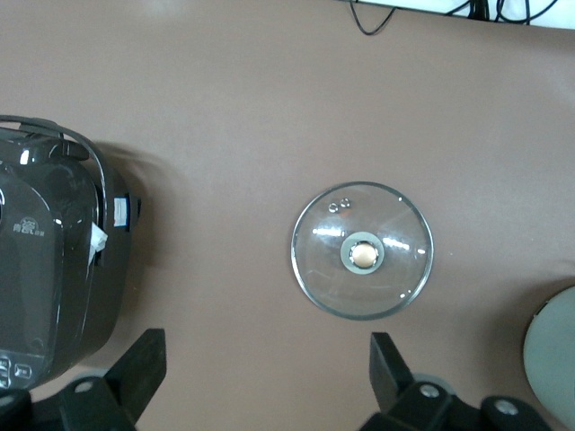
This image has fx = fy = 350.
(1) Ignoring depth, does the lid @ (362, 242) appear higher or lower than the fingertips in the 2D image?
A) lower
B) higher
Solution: B
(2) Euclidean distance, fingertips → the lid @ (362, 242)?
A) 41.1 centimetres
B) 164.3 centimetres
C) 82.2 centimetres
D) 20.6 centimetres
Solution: A
